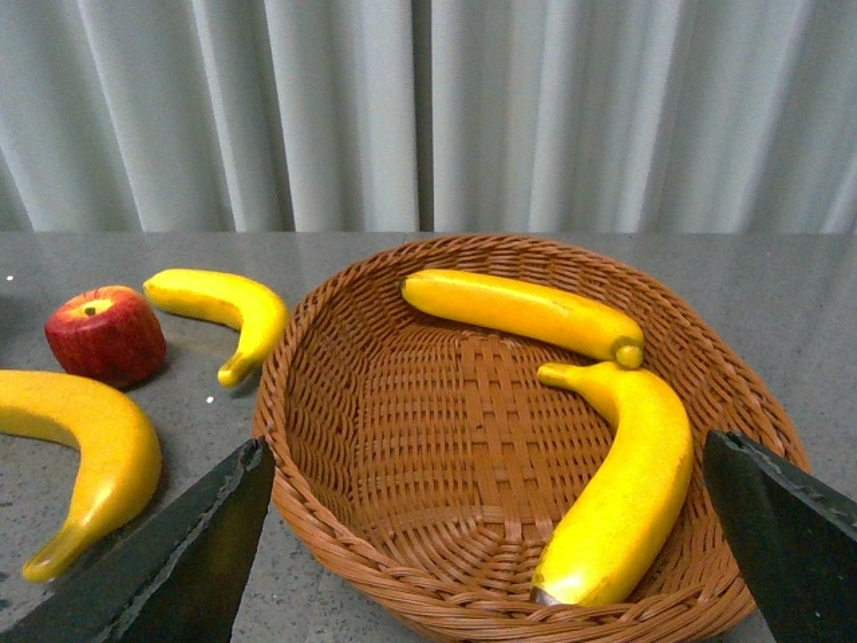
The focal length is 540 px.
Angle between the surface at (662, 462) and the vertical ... 79 degrees
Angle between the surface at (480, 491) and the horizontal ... 1 degree
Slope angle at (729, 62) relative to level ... 86 degrees
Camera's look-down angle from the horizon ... 29 degrees
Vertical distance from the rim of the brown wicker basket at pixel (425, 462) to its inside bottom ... 5.8 centimeters
